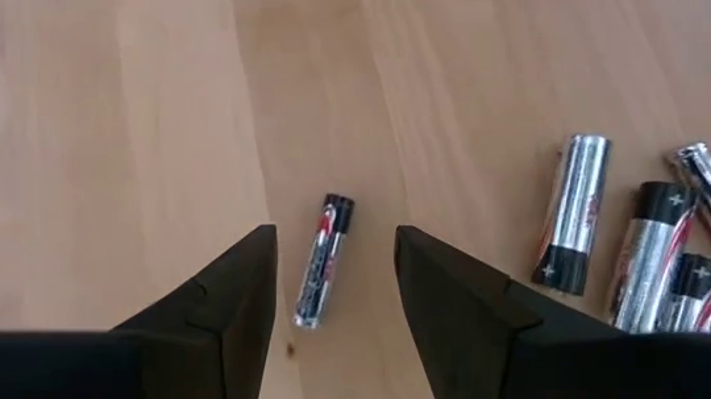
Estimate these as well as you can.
Looking at this photo, which direction (right or left) should the gripper shift to avoid the thin battery at pixel [658, 229]?
left
So, are my fingers currently right of the dark battery at pixel [693, 314]?
no
Regarding the picture, is the thin battery at pixel [658, 229] down or up from the dark battery at pixel [693, 314]?
up
Does 3 cm of forward motion overshoot the thin battery at pixel [658, 229], in terms of where the gripper's fingertips end up?
yes
